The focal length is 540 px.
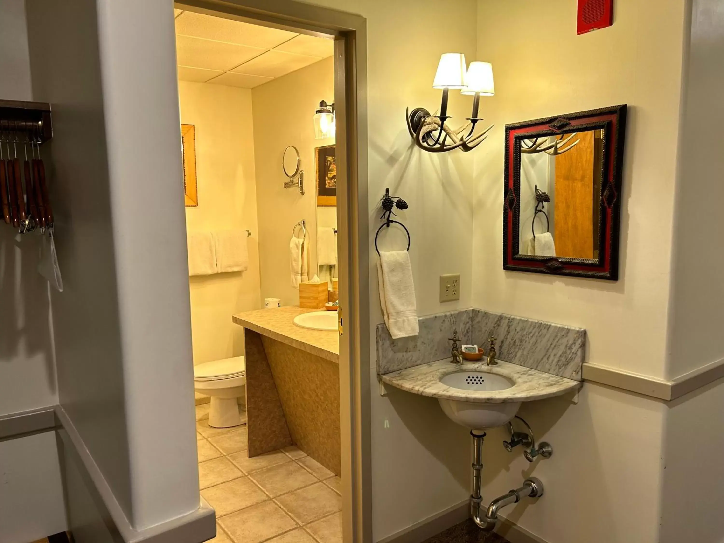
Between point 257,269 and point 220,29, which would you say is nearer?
point 220,29

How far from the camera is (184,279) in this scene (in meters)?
1.05

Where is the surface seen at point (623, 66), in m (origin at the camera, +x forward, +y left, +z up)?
(1.87, -0.90, 0.71)

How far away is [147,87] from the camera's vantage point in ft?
3.23

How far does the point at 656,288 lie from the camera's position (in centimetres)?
184

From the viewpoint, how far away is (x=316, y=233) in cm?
359

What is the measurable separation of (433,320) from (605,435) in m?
0.79

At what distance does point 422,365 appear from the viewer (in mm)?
2326

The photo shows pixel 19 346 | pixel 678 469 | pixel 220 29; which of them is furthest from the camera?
pixel 220 29

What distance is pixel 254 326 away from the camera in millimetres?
3098

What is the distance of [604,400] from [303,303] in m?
1.98

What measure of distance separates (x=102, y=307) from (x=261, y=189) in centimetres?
315

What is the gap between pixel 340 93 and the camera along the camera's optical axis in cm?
207

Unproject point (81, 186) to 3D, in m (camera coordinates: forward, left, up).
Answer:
(1.16, 0.60, 0.18)

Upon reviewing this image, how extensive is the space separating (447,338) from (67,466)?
1.52 meters

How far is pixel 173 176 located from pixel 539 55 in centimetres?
168

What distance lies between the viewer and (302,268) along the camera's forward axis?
12.0ft

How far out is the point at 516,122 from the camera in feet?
7.37

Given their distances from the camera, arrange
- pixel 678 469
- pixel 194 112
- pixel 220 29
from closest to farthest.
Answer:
pixel 678 469
pixel 220 29
pixel 194 112

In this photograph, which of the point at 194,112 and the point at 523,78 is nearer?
the point at 523,78

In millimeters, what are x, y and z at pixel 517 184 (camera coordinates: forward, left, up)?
(2256, -648, 363)

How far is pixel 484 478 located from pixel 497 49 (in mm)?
1927
